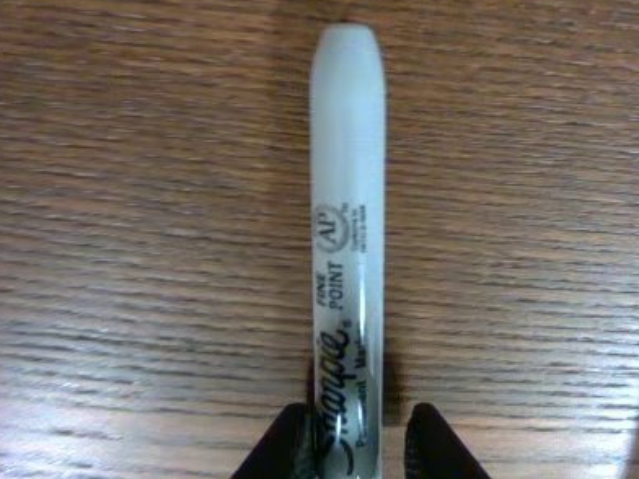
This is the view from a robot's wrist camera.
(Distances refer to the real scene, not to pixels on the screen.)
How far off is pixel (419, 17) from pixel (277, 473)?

Straight line: 6.8cm.

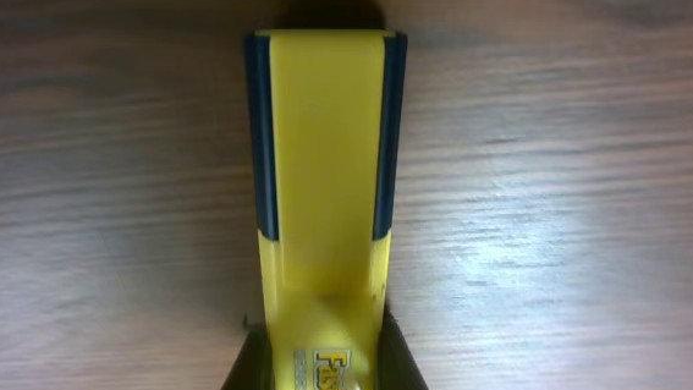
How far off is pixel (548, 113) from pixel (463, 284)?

Straight line: 4.1cm.

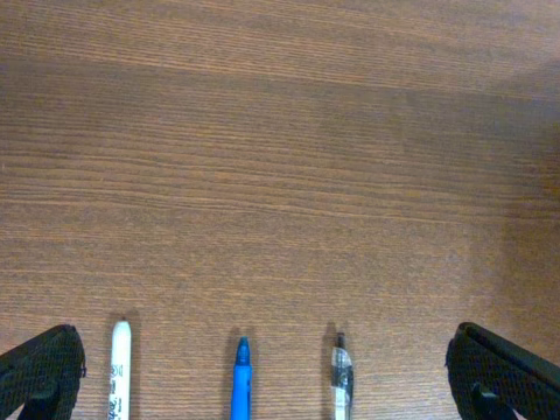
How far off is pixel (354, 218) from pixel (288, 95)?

Straight line: 10.4cm.

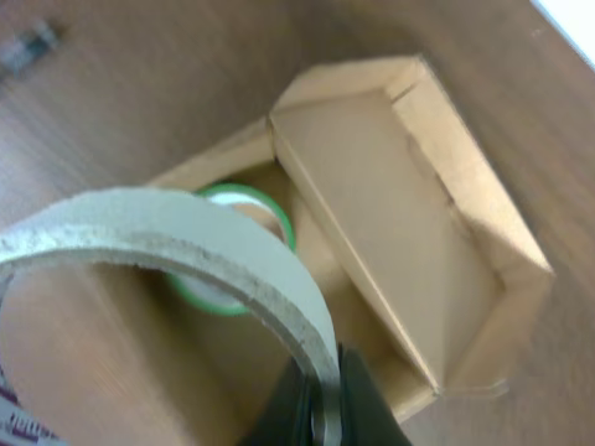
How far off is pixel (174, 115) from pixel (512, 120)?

Straight line: 30.3cm.

